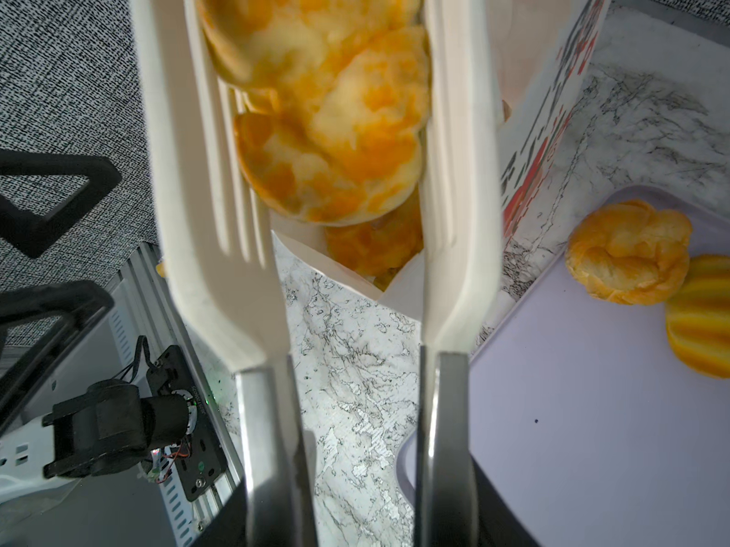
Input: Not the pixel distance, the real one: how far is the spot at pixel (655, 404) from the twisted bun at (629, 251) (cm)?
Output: 12.8
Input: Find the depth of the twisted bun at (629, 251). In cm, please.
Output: 25.5
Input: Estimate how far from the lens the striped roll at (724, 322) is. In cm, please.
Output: 22.8
